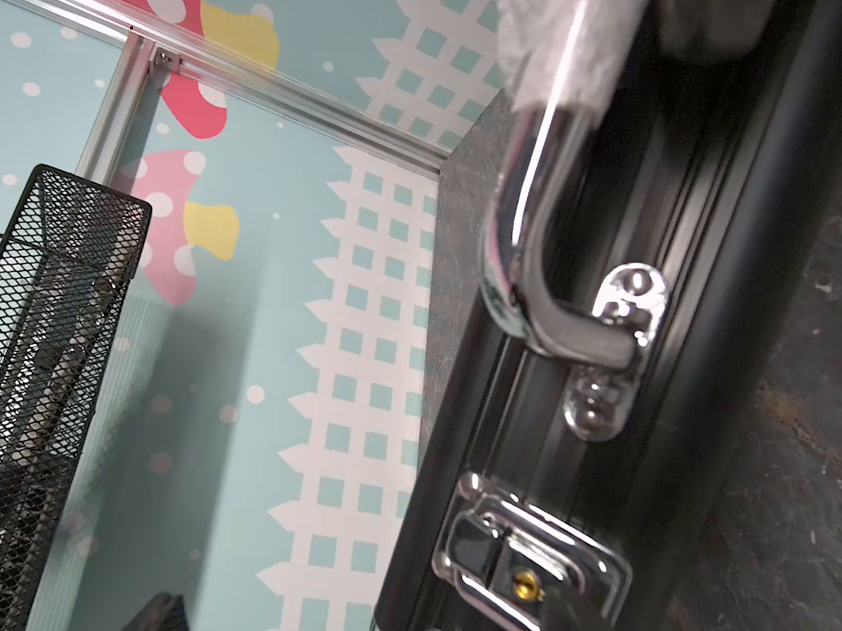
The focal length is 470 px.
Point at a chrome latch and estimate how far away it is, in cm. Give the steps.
Pixel: (508, 551)
Endpoints: (493, 621), (556, 517)
Size in the image = √((556 - 493)² + (621 - 517)²) = 122 px
Physical size ≈ 2.8 cm
Depth = focal length × physical size / size in the image = 470 × 2.8 / 122 = 10.8 cm
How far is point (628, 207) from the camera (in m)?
0.103
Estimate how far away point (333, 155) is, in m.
0.695
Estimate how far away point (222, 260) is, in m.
0.589
